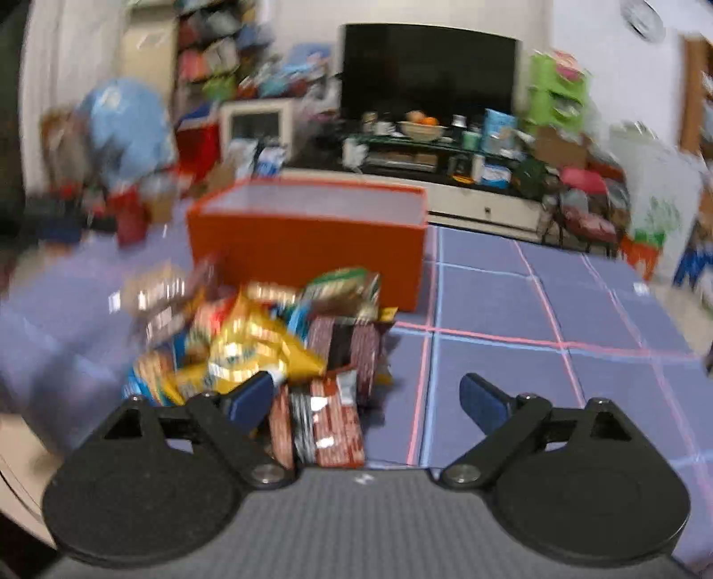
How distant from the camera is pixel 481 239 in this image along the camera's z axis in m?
0.588

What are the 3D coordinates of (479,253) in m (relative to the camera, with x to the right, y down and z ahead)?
(0.188, -0.071, 0.536)

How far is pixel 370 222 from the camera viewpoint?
32.5 cm

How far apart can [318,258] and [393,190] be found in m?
0.184

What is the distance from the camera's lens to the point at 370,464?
8.52 inches

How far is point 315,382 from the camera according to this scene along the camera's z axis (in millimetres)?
215

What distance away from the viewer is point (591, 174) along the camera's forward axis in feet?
4.146

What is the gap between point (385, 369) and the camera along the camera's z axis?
0.279m

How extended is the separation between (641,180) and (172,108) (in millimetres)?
3111

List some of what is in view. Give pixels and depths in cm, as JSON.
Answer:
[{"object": "orange box", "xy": [308, 241], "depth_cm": 34.4}, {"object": "table", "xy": [513, 383], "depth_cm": 28.8}]

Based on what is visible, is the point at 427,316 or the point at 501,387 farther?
the point at 427,316

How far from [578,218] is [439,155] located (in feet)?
2.588

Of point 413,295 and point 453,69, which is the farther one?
point 453,69

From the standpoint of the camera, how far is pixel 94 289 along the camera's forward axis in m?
0.371

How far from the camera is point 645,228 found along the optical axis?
137.0 cm

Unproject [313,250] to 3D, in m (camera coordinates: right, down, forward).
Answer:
(-0.058, -0.048, 0.349)

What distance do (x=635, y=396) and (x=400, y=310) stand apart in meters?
0.296

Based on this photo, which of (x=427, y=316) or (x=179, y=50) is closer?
(x=427, y=316)
